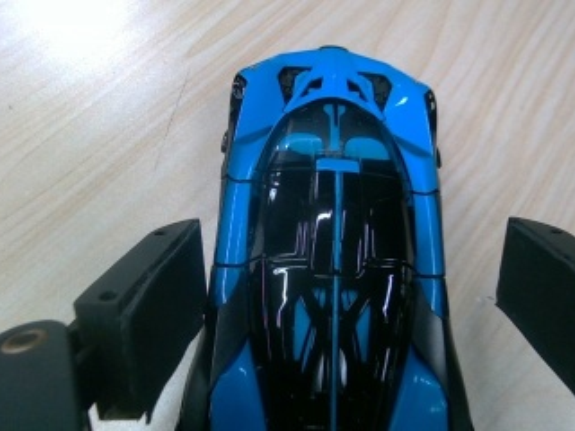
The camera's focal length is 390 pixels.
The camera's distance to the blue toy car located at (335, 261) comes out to 82 mm.
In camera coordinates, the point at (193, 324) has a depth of 85 mm.
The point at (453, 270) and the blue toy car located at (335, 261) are 65 mm apart.
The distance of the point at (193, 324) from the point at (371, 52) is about 133 mm.
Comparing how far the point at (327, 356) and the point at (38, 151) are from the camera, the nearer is the point at (327, 356).
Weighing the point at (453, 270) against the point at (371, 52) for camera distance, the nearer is the point at (453, 270).
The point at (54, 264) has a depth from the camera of 127 mm.
